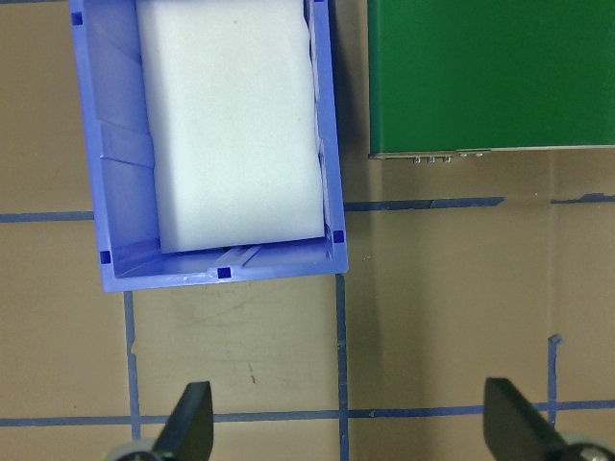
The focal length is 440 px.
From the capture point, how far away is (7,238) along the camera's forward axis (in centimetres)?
42.6

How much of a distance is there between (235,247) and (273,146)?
9.4 cm

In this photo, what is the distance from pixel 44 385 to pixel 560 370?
0.505m

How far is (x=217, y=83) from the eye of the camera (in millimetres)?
384

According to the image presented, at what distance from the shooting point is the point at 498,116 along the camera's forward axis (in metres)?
0.332

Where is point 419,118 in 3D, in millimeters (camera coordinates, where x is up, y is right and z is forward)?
(84, 81, 334)

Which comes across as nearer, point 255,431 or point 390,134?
point 390,134

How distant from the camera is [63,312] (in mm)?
432

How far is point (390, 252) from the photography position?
1.372 ft

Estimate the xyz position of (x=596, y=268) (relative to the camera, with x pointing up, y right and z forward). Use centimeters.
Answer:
(-3.5, 26.6, 41.5)

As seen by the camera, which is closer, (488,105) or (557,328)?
(488,105)

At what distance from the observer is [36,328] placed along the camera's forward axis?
43.4cm

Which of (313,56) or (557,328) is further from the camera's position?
(557,328)

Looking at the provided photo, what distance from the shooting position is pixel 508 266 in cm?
41.7

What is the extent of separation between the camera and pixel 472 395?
430 mm

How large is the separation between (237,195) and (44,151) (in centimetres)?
19.3

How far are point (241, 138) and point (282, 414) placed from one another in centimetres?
26.8

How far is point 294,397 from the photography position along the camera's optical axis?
1.427ft

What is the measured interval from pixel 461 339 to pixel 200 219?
26.9cm

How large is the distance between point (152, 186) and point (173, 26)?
0.455 feet

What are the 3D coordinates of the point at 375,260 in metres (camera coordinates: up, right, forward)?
(-0.028, 0.060, 0.419)
